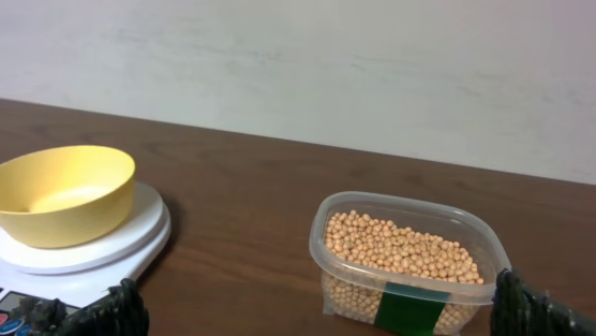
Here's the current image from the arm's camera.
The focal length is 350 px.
<question>Given the white scale @ [5, 289] and the pale yellow bowl @ [57, 193], which one is closer to the end-effector's fingertips?
1) the white scale 2) the pale yellow bowl</question>
<answer>1) the white scale</answer>
<question>are my fingertips left of the tan beans?
1) Yes 2) No</question>
<answer>1) Yes</answer>
<question>The pale yellow bowl @ [57, 193] remains still. In the picture, must the tan beans travel down or up to get to it?
1) up 2) down</question>
<answer>1) up</answer>
